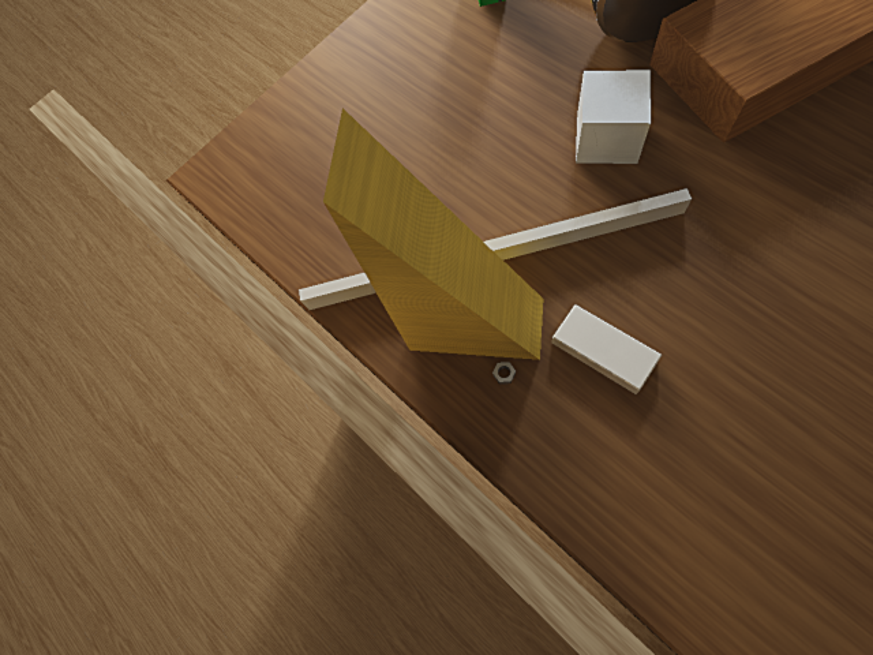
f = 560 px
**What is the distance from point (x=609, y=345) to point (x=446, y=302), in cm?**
12 cm

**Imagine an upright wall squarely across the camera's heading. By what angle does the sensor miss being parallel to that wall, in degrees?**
69°

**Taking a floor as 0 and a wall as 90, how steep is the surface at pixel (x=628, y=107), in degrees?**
0°

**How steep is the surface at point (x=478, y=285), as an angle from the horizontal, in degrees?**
65°

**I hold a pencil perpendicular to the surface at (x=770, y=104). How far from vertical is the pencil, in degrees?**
90°

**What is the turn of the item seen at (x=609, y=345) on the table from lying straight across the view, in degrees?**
36°

